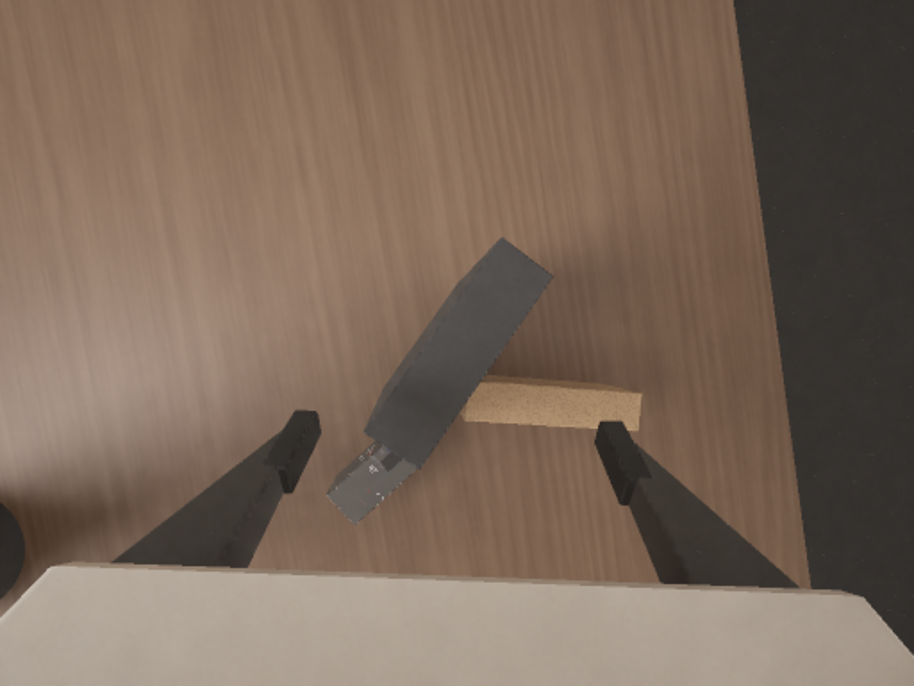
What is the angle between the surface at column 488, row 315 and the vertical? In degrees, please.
90
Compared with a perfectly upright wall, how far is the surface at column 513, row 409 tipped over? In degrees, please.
90
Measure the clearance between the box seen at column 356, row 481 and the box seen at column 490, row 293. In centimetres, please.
1.0
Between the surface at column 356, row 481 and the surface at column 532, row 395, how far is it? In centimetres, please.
13.0
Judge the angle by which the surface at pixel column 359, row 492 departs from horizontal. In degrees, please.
0
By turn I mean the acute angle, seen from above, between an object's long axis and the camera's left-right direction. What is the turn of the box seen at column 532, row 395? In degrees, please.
5
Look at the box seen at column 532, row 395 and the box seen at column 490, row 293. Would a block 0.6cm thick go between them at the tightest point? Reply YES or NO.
YES
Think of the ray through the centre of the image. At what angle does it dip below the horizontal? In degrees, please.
83
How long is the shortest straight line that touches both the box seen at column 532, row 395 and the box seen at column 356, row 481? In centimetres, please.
3.5
